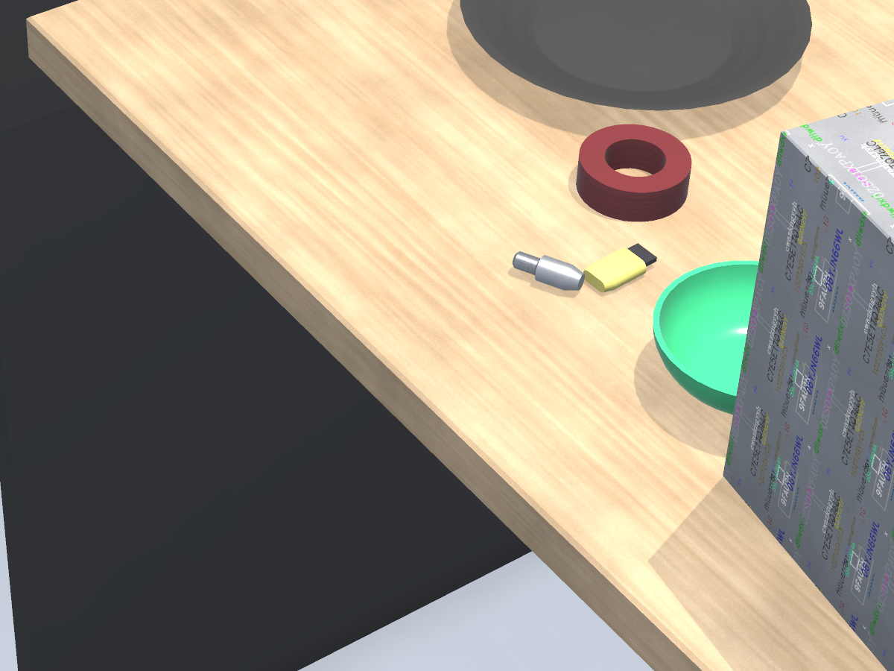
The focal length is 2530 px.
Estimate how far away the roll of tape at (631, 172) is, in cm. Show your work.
Physical size ≈ 5.7 cm
Opposite edges: (577, 167), (689, 178)
Apparent size = √((689 − 577)² + (178 − 167)²) = 113 px
Depth = focal length × physical size / apparent size = 2530 × 5.7 / 113 = 127.6 cm
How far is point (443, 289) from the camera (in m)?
1.245
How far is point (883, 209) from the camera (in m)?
0.989
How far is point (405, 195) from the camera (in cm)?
130.0
